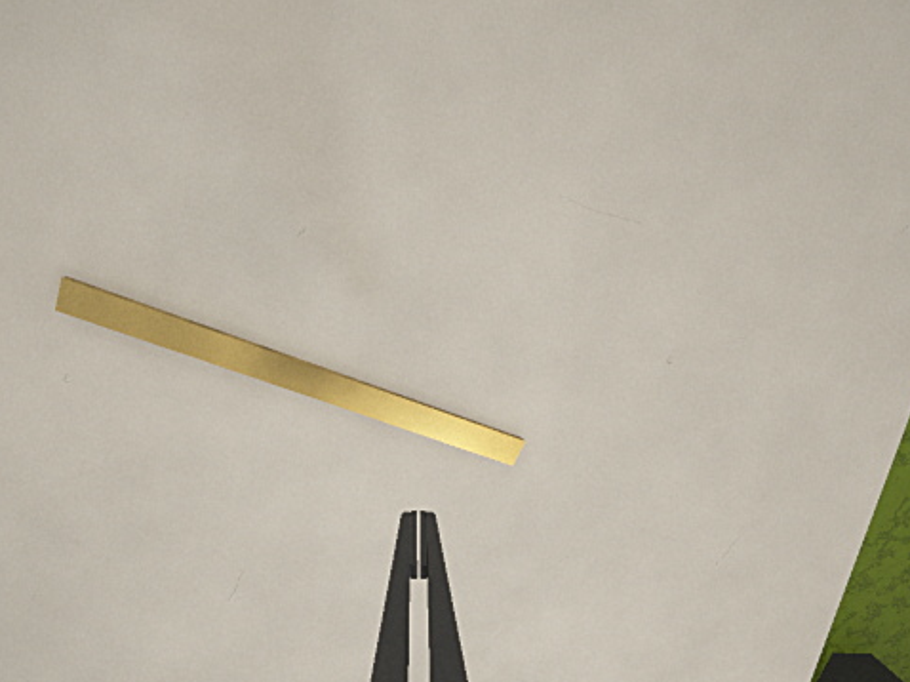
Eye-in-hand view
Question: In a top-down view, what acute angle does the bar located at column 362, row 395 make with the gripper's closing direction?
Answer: About 23 deg.

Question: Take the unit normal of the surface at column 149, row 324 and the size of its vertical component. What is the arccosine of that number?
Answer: About 0 deg.

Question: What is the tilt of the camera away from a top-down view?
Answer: About 18 deg.

